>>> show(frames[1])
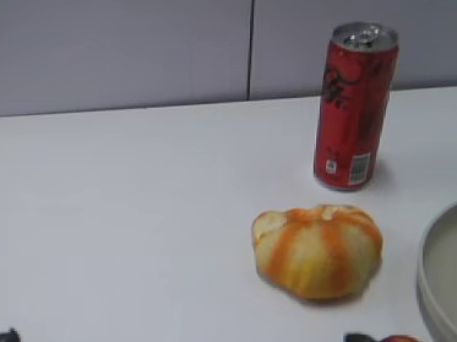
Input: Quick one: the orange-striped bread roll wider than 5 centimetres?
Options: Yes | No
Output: Yes
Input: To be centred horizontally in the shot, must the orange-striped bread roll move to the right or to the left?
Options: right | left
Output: left
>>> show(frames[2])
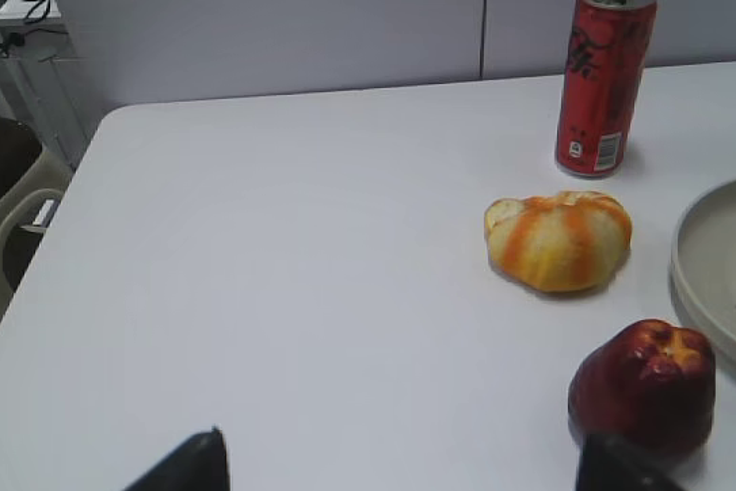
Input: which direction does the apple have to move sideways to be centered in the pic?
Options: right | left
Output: left
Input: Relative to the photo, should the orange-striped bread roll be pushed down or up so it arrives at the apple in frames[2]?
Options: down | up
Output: down
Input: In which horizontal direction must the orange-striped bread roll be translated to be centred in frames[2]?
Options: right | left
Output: left
